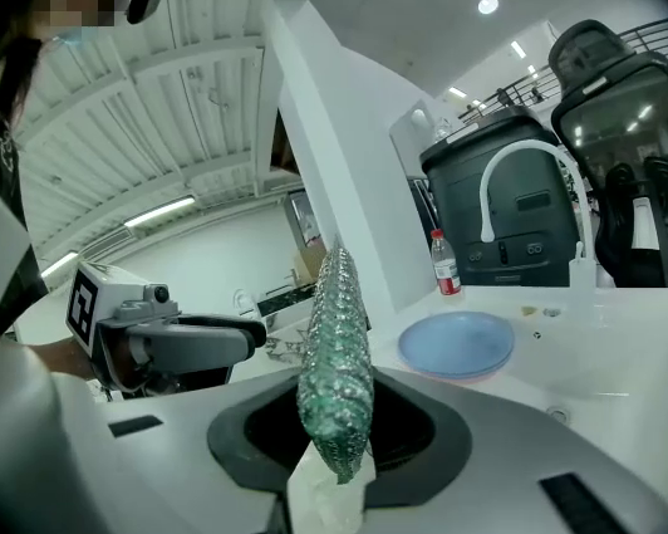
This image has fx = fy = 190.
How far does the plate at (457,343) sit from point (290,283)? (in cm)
185.3 centimetres
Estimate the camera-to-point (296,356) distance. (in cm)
77.4 centimetres
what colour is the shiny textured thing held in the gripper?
Green with silvery highlights
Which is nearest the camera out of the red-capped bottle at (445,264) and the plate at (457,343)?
the plate
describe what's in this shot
A wide-angle gripper view of a shiny, sparkly elongated object held over a white table with a plate and a bottle on it, with a second gripper-like device at left and an office chair at right.
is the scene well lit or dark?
Well lit, bright indoor lighting
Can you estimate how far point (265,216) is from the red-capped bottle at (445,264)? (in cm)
393.9 centimetres
